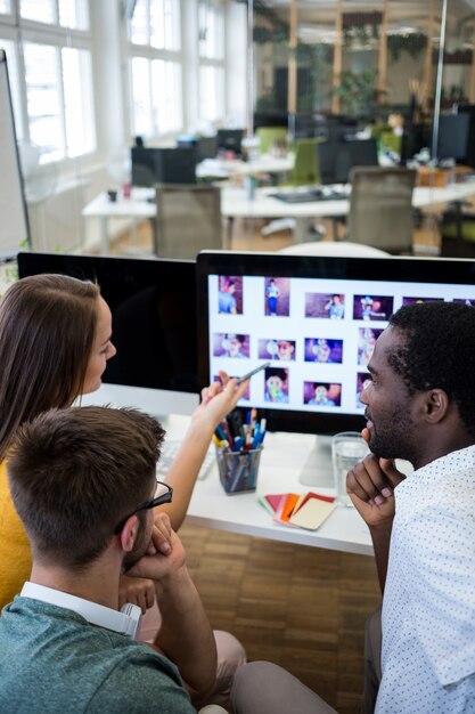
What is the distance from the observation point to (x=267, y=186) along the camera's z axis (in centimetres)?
558

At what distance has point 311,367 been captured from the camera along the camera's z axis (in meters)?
1.64

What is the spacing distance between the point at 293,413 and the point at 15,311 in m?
0.67

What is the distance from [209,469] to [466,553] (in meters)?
0.89

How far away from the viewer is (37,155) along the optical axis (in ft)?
14.4

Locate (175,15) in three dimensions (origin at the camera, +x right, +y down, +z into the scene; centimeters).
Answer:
(-47, -262, 561)

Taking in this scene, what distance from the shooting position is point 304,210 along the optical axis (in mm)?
5102

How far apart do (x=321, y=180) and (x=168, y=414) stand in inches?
155

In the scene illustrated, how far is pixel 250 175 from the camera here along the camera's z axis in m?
5.50

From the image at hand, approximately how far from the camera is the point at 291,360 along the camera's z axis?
1.64 m

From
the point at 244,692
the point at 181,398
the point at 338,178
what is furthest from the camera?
the point at 338,178

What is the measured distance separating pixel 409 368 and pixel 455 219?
172 inches

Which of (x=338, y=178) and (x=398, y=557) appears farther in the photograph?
(x=338, y=178)

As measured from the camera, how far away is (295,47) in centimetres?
493

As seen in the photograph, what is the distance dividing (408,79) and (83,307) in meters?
4.16

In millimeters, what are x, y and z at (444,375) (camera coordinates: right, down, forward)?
(308, 28, 1088)

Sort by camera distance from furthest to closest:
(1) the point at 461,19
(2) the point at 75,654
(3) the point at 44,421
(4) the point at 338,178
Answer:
(4) the point at 338,178 > (1) the point at 461,19 > (3) the point at 44,421 > (2) the point at 75,654

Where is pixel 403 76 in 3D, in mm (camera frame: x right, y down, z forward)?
(1108, -1863, 4879)

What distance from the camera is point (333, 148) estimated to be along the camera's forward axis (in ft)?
17.5

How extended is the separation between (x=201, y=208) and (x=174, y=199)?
0.60 ft

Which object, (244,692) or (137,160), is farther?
(137,160)

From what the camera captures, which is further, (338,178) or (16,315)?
(338,178)

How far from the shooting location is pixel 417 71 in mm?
4824
